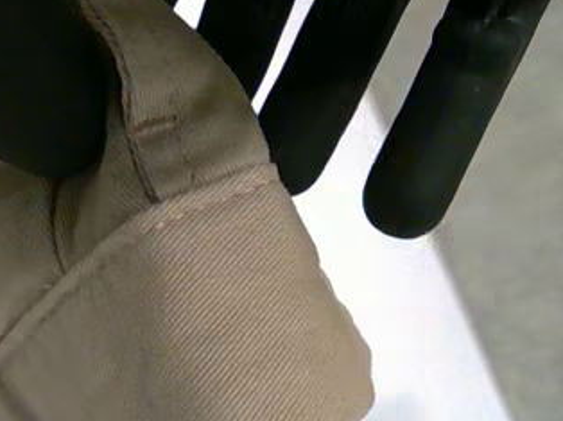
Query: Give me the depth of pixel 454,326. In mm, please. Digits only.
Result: 709
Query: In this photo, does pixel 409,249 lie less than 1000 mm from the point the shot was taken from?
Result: yes
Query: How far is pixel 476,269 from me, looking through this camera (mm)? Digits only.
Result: 733
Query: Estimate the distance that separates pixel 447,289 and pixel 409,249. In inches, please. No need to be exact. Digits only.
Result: 3
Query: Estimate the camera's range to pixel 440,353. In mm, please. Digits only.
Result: 660
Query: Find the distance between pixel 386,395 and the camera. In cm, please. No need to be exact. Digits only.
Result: 55
